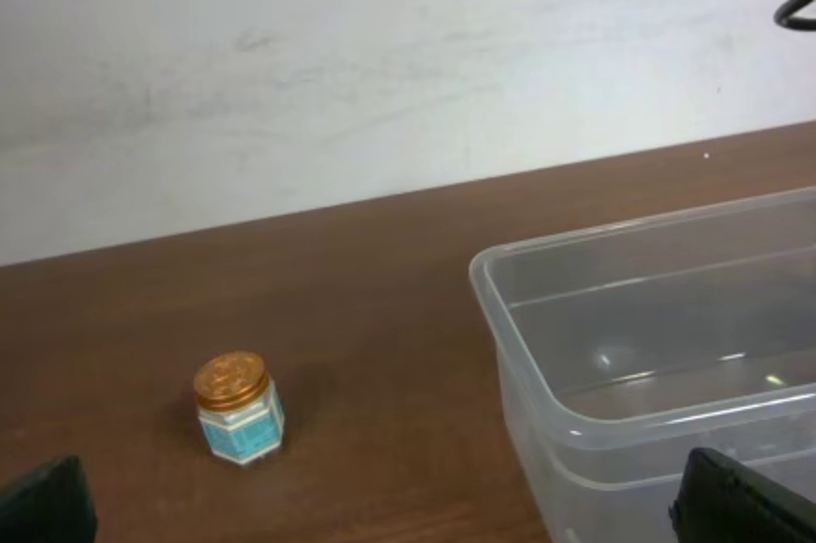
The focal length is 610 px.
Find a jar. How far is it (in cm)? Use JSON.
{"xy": [241, 415], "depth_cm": 31.5}
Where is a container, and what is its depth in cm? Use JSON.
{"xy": [676, 321], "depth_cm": 33.3}
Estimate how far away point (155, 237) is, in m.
0.612
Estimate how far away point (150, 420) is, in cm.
37.7
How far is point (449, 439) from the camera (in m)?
0.329
